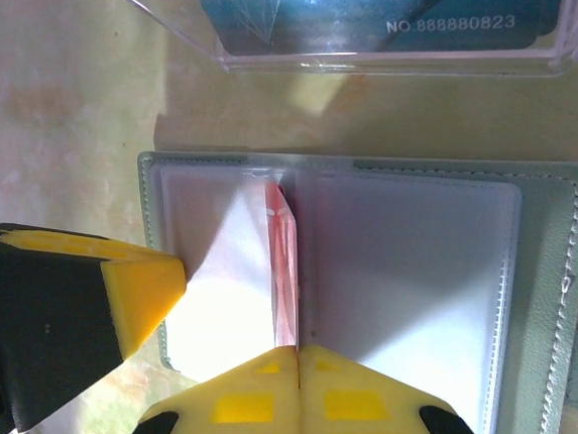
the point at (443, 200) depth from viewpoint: 10.1cm
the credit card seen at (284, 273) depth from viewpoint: 13.3cm
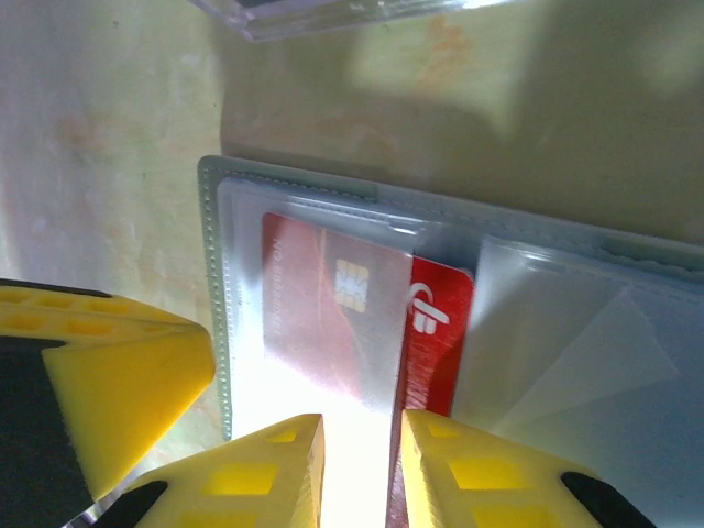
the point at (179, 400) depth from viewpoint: 10.6cm
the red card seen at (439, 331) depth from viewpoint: 8.6cm
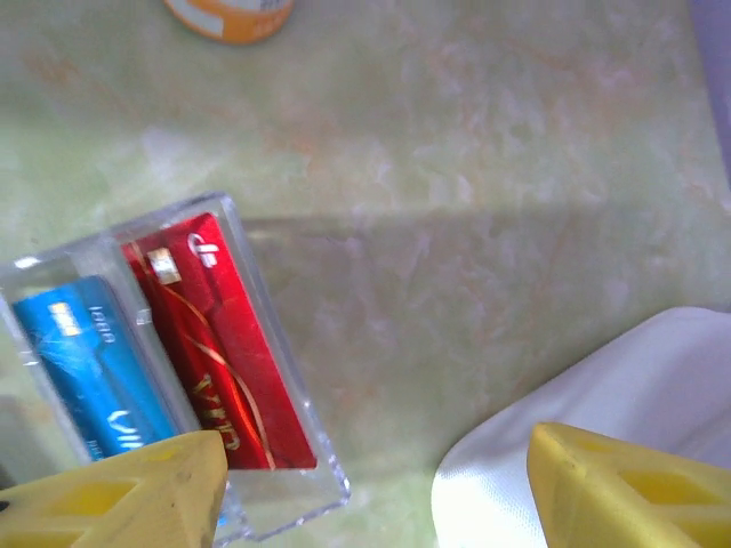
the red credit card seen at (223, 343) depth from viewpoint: 13.5cm
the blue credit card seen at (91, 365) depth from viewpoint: 13.9cm
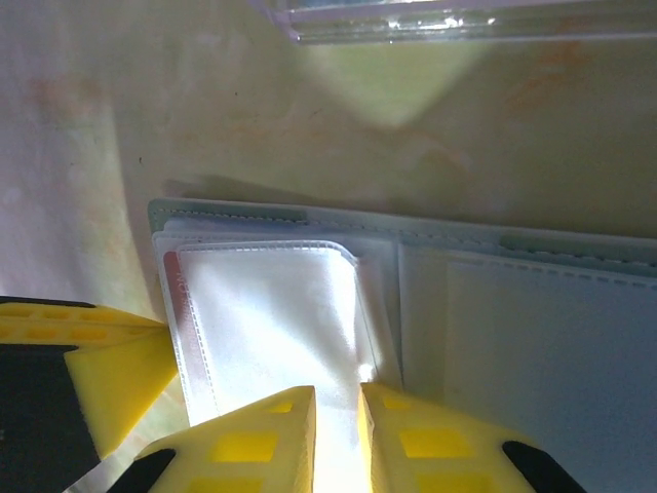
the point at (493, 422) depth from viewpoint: 8.0cm
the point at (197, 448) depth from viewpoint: 6.4cm
